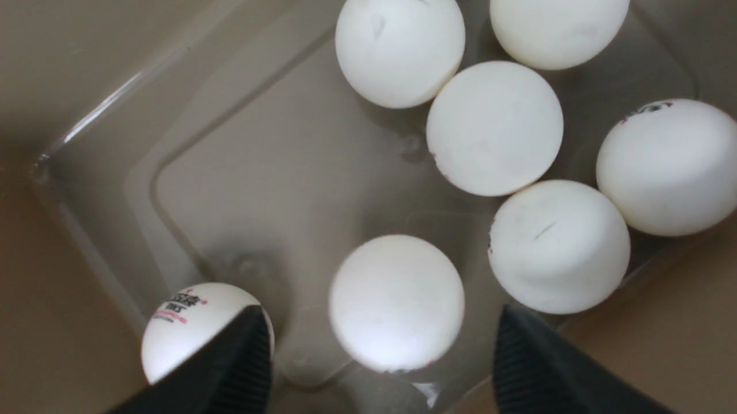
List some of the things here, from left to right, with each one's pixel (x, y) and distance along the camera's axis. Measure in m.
- white ping pong ball: [187, 321], 0.152 m
- clear plastic bin: [242, 154], 0.191 m
- white ping pong ball: [395, 54], 0.152 m
- white ping pong ball: [397, 302], 0.136 m
- white ping pong ball: [494, 129], 0.147 m
- white ping pong ball: [551, 34], 0.151 m
- white ping pong ball: [556, 246], 0.144 m
- white ping pong ball: [669, 167], 0.138 m

